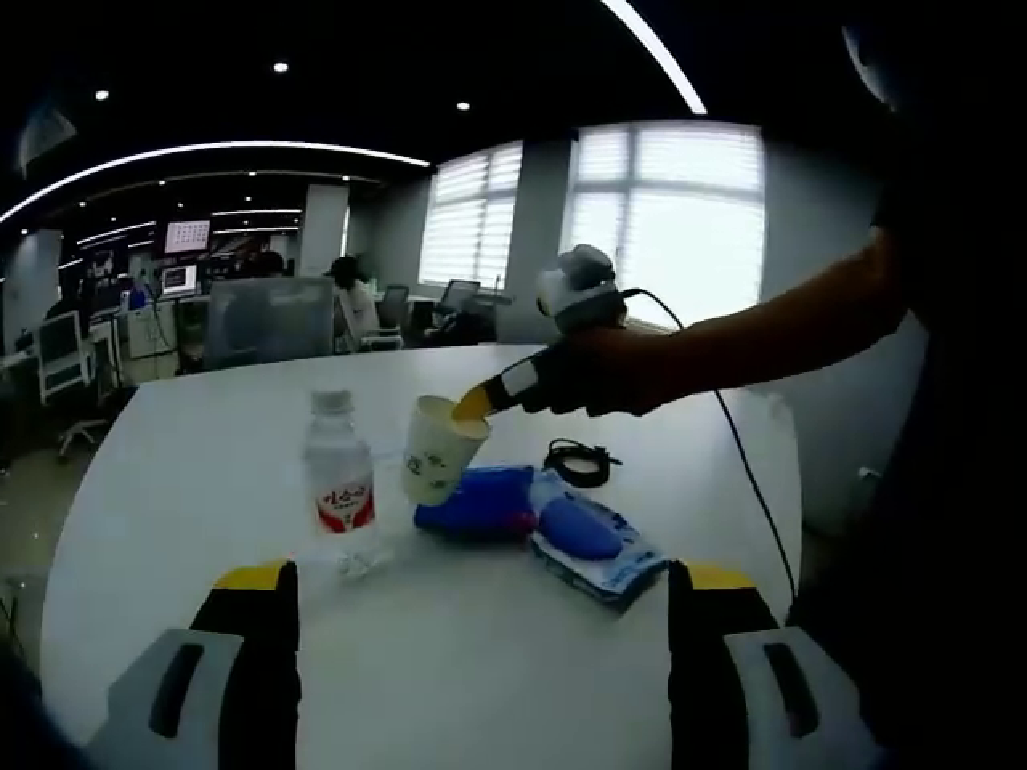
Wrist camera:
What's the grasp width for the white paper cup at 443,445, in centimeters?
5.3 cm wide.

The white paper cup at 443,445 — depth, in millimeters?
Roughly 268 mm from the viewpoint.

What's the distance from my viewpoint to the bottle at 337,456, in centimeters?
It's about 22.4 cm away.

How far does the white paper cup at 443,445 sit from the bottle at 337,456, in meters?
Approximately 0.085 m.

